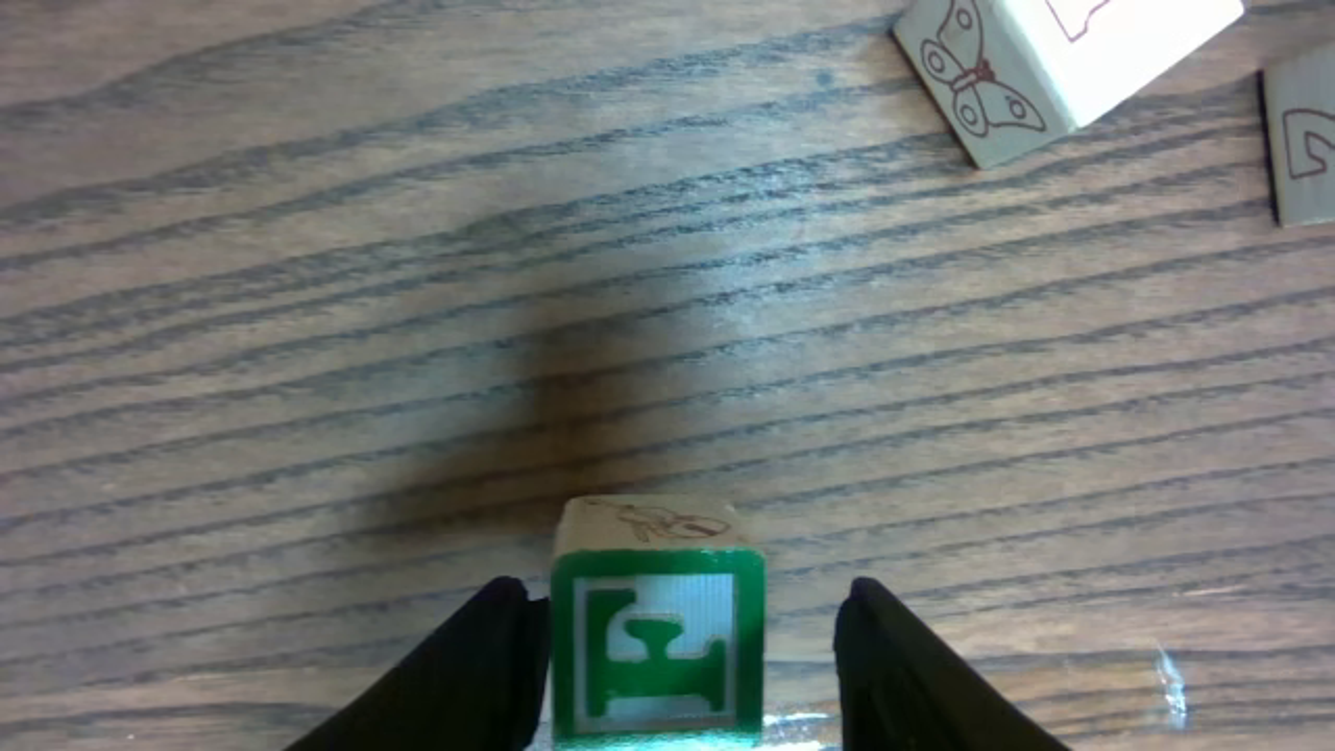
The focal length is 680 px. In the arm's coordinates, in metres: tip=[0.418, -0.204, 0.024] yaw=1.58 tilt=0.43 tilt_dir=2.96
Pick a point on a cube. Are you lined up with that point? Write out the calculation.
Cube: at (660, 564)
Going straight down, the gripper lands at: (662, 616)
Offset right in the picture ≈ -0.001 m
Offset up in the picture ≈ 0.011 m
Picture right, in the arm's axes = (cos(yaw), sin(yaw)) = (cos(1.58), sin(1.58)) = (-0.009, 1.000)
Picture up, in the arm's axes = (-sin(yaw), cos(yaw)) = (-1.000, -0.009)
Move = offset right × picture right + offset up × picture up = -0.001 × (-0.009, 1.000) + 0.011 × (-1.000, -0.009) = (-0.011, -0.001) m
Goal = tip + move = (0.418, -0.204) + (-0.011, -0.001) = (0.407, -0.205) m
Distance to move = √((-0.011)² + (-0.001)²) = 0.011 m
Lined up (within 0.02 m)? 0.011 < 0.02, so yes
